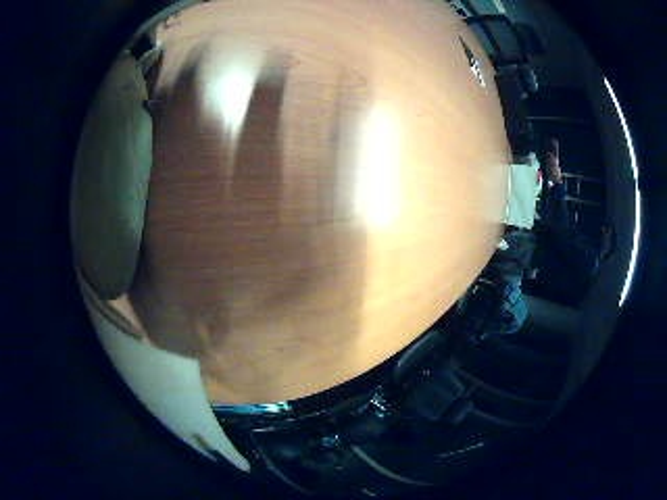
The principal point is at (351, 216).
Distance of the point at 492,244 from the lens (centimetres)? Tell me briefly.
About 47.1 centimetres from the camera.

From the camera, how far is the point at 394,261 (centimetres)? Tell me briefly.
Approximately 15.1 centimetres.

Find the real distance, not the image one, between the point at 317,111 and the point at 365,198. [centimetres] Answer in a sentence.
That's roughly 7.2 centimetres.

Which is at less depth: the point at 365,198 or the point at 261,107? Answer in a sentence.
Pretty sure it's the point at 261,107.

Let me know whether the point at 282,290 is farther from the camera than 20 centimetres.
no

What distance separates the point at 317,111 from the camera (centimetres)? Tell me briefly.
9.1 centimetres or so.

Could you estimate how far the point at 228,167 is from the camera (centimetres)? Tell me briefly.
7.0 centimetres.

